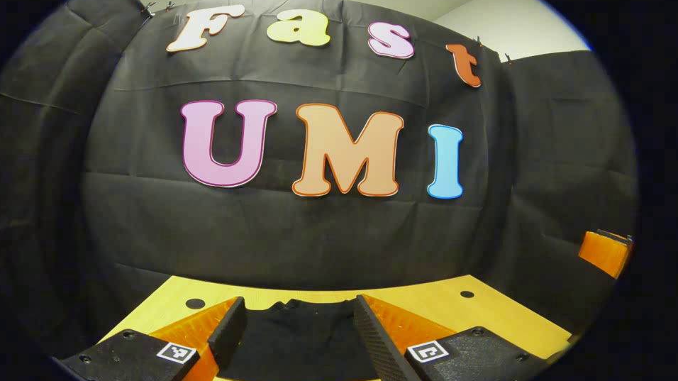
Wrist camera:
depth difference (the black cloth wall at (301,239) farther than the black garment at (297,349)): 325 millimeters
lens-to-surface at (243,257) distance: 607 millimeters
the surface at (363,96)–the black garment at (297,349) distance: 787 millimeters
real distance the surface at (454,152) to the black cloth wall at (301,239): 638 millimeters
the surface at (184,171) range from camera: 551 millimeters
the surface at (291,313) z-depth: 453 millimeters
